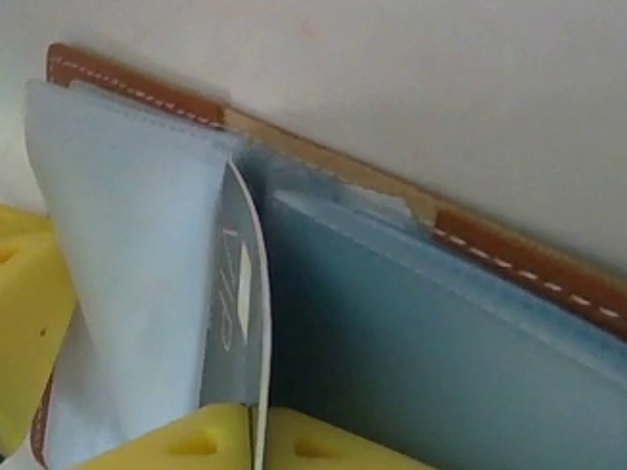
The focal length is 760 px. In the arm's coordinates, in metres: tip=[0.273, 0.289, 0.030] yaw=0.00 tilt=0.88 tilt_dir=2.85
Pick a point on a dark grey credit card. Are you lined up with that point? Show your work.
Dark grey credit card: pixel (244, 292)
Spot straight below the gripper: (348, 400)
Offset right in the image ≈ -0.018 m
Offset up in the image ≈ 0.011 m
Image right, in the arm's axes = (cos(yaw), sin(yaw)) = (cos(0.00), sin(0.00)) = (1.000, 0.000)
Image up, in the arm's axes = (-sin(yaw), cos(yaw)) = (0.000, 1.000)
Move = offset right · image right + offset up · image up = -0.018 · (1.000, 0.000) + 0.011 · (0.000, 1.000) = (-0.018, 0.011) m
New position = tip + move = (0.273, 0.289) + (-0.018, 0.011) = (0.255, 0.300) m
Length of the move = √((-0.018)² + 0.011²) = 0.021 m
Lined up (within 0.02 m)? 0.021 ≥ 0.02, so no
